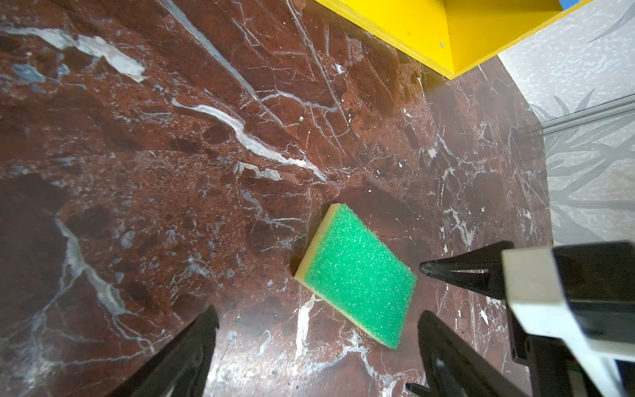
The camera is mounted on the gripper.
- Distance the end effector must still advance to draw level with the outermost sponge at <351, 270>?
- Around 7.5 centimeters
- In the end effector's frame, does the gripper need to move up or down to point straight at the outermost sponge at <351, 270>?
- Down
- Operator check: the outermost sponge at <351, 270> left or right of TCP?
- Right
